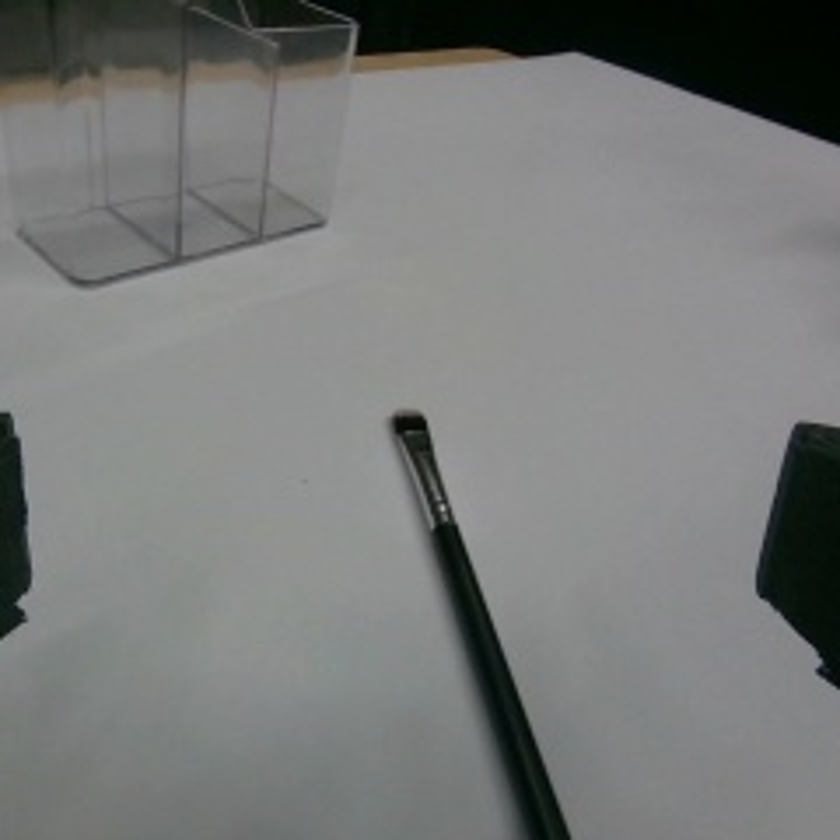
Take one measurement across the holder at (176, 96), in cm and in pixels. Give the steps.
True span ≈ 13.1 cm
Edge pixels: (8, 141), (337, 141)
Span in the image = 337 - 8 = 329 px
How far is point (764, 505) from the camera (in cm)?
23.9
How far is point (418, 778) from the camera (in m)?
0.157
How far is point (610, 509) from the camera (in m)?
0.228
